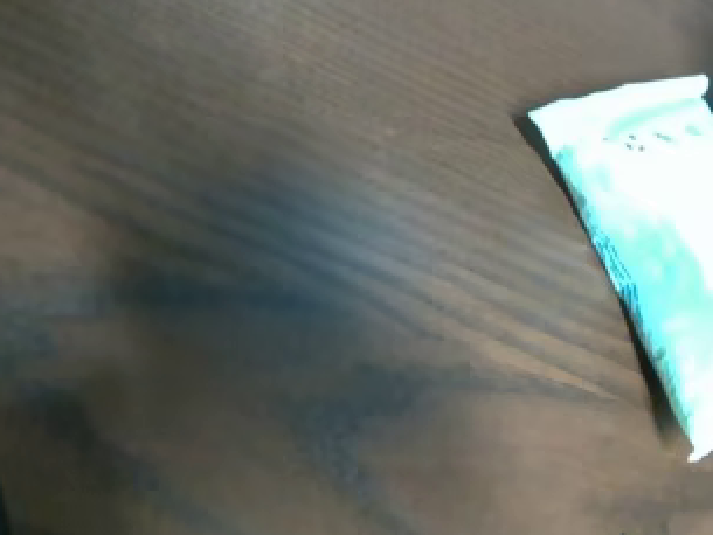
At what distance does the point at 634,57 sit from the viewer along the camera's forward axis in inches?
11.84

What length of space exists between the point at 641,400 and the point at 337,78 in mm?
145

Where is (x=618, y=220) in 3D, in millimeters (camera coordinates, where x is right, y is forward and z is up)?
(86, 248, 15)

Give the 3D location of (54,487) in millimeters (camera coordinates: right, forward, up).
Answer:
(-70, 179, -51)

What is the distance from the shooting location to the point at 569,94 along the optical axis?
281 millimetres

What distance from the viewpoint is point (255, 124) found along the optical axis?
0.227 m

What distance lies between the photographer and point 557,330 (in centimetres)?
24.7

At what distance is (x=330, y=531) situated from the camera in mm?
201

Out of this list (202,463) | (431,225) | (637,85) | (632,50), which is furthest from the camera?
(632,50)

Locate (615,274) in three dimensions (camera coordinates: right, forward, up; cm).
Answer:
(8.7, 25.2, -0.2)

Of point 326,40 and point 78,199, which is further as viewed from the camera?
point 326,40

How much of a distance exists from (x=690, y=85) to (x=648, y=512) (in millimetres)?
150

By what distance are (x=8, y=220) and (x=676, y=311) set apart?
194mm

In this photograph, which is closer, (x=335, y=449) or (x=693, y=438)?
(x=335, y=449)

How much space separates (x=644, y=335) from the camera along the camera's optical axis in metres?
0.243

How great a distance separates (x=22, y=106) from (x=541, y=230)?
6.46 inches

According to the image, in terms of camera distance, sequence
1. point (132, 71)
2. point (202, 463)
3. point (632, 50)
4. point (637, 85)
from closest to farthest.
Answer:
1. point (202, 463)
2. point (132, 71)
3. point (637, 85)
4. point (632, 50)

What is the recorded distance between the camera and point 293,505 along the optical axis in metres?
0.199

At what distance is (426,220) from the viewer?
9.46 inches

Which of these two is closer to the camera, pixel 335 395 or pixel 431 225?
pixel 335 395

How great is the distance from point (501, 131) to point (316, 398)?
0.116 meters

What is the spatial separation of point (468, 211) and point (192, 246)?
91mm

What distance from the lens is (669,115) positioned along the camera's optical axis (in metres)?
0.258
